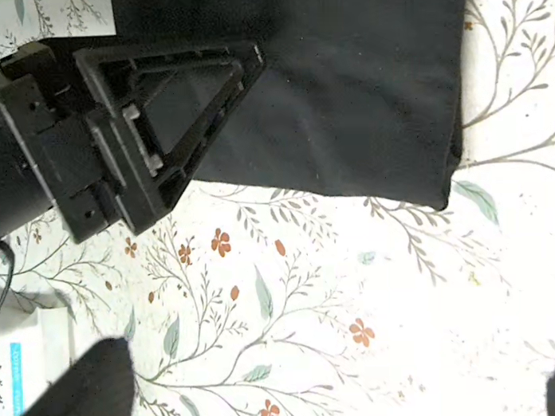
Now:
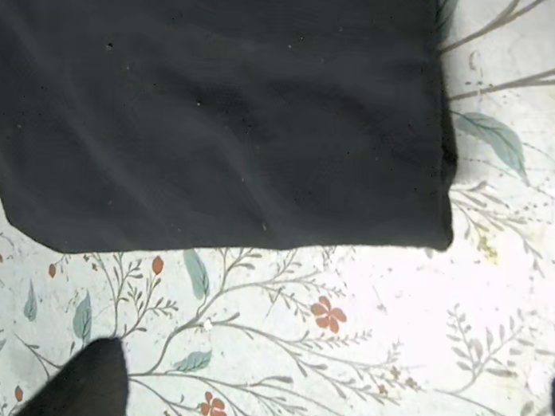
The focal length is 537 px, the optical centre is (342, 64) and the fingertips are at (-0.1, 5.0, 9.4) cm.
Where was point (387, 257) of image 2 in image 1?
[407, 284]
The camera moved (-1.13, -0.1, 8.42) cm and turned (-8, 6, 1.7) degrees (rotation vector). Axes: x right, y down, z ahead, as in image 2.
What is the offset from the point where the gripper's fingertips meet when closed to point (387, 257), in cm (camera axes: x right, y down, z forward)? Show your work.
Match in image 1: (407, 284)
Lens distortion: small, but non-square pixels can throw off triangulation
Estimated depth ~ 19.2 cm
Right of the camera ~ 1.6 cm
Down from the camera ~ 6.5 cm
Offset = (right, down, depth) - fingertips = (1.6, 6.5, 19.2) - (-0.1, 5.0, 9.4) = (1.7, 1.5, 9.8) cm
Between the fingers? no
